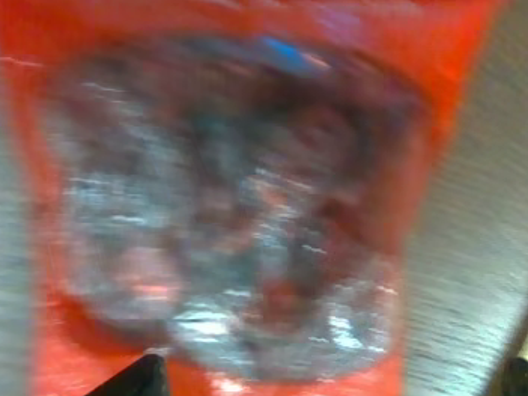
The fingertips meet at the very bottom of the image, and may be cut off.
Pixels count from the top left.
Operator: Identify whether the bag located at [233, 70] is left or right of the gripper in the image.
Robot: Left.
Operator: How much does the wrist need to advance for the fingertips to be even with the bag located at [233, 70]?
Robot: 52mm.
